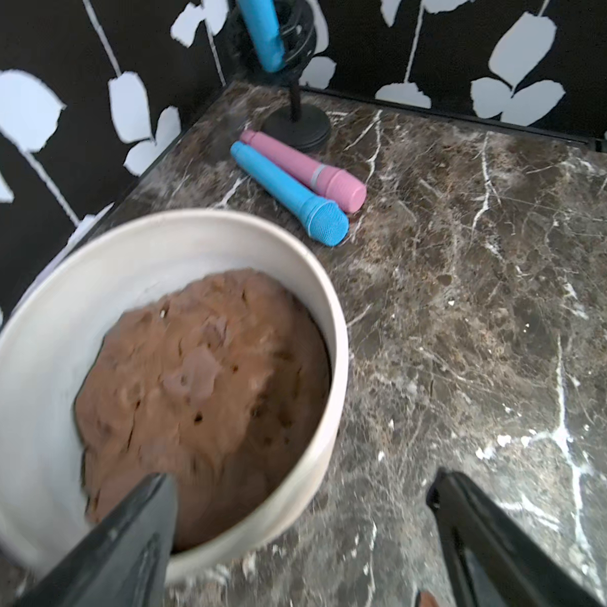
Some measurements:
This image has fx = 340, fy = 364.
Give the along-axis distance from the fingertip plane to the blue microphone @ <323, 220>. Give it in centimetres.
34.3 cm.
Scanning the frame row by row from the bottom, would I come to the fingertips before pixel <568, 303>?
Yes.
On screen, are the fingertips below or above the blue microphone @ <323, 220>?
Below.
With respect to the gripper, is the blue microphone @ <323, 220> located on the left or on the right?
Right.
